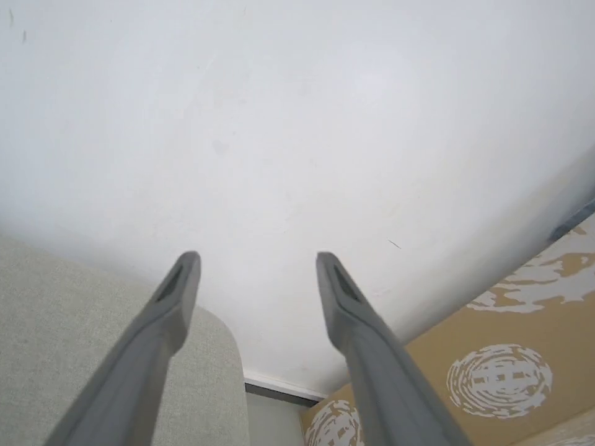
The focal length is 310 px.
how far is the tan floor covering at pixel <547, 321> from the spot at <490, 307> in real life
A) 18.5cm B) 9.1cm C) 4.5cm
B) 9.1cm
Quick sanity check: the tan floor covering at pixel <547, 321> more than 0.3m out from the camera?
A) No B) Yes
B) Yes
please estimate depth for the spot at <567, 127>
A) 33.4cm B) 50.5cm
B) 50.5cm
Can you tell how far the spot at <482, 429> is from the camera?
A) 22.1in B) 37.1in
A) 22.1in
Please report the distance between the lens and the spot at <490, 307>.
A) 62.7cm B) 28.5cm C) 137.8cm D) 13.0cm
A) 62.7cm
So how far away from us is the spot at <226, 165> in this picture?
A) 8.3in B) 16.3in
B) 16.3in
